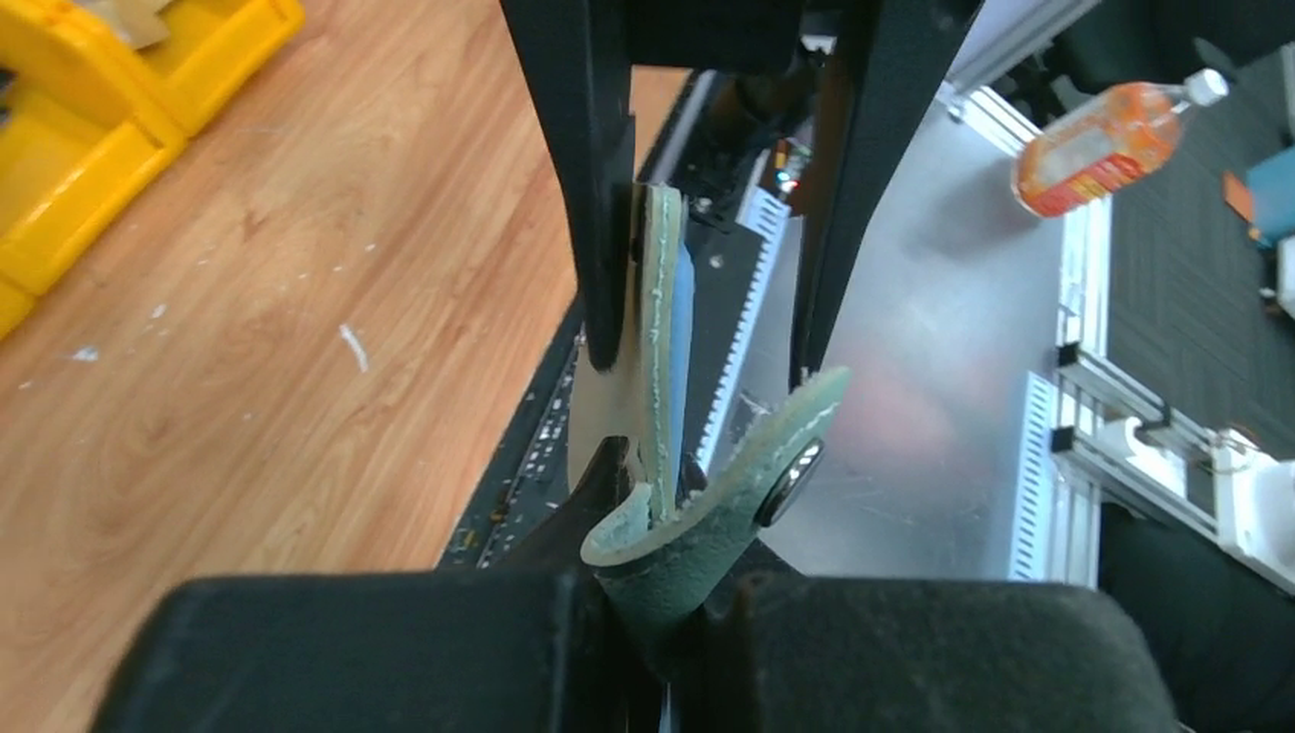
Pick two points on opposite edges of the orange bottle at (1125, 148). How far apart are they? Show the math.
Actual size ~ 10.0 cm
Edges: (1098, 95), (1140, 177)
Size in pixels = sqrt((1140 - 1098)**2 + (177 - 95)**2) = 92 px
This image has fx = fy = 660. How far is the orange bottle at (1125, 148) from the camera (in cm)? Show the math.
Depth = focal length * actual size / size in pixels = 660 * 10.0 / 92 = 71.7 cm
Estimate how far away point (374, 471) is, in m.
0.408
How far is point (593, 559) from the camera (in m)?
0.080
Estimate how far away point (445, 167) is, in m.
0.481
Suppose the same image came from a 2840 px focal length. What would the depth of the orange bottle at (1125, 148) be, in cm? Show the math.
Depth = focal length * actual size / size in pixels = 2840 * 10.0 / 92 = 308.7 cm
